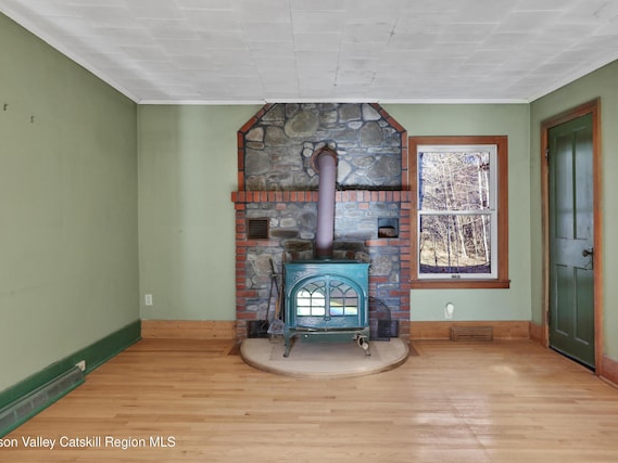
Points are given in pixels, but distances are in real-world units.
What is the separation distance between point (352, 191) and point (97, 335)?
103 inches

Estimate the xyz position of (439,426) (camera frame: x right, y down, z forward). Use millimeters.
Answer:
(786, 1177, 2564)

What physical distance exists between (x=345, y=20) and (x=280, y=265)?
8.12 feet

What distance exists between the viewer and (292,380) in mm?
3354

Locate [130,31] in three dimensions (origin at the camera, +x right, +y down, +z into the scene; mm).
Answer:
(-1152, -1294, 2806)

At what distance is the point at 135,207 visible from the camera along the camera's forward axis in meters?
4.41

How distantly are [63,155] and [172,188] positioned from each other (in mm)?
1357

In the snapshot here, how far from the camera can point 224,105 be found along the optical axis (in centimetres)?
444

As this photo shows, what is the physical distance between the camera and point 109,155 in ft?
12.7

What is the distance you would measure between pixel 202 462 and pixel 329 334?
1.65m

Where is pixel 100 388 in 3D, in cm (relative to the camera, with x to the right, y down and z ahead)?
(-153, 116, 319)

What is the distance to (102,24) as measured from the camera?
8.84ft

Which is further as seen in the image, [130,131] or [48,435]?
[130,131]

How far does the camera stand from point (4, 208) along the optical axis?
2.57 metres

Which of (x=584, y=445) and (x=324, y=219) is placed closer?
(x=584, y=445)

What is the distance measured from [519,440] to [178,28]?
3.21 m

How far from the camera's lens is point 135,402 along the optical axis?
9.69 ft

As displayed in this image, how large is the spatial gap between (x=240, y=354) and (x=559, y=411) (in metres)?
2.56

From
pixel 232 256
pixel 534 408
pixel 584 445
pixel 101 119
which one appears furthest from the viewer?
pixel 232 256

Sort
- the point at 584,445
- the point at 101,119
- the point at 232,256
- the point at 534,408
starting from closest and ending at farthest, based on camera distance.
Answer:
the point at 584,445
the point at 534,408
the point at 101,119
the point at 232,256

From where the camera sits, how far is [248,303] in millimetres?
4391

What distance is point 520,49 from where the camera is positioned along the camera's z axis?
304 centimetres

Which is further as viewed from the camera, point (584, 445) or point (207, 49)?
point (207, 49)
